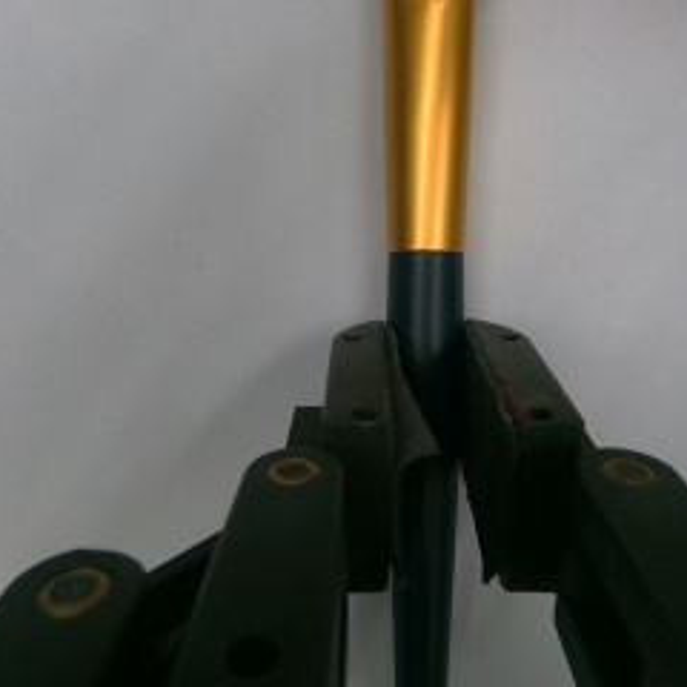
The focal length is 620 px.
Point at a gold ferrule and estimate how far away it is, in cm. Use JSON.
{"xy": [427, 93], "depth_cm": 8.6}
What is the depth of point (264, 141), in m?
0.111
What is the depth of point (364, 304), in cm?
11.1
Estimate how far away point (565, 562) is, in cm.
7.3
